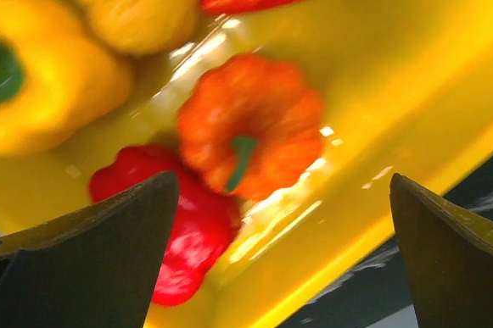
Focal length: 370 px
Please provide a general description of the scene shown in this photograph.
Several brightly coloured vegetables, in red, orange and yellow, rest in a glossy yellow container. Two dark gripper fingers extend into view from the lower part of the image.

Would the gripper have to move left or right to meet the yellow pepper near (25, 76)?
left

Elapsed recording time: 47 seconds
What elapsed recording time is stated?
The stated elapsed recording time is 47 seconds.

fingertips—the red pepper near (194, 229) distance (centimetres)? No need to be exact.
7 cm

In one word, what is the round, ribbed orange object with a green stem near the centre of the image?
Pumpkin

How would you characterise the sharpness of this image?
Somewhat blurred.

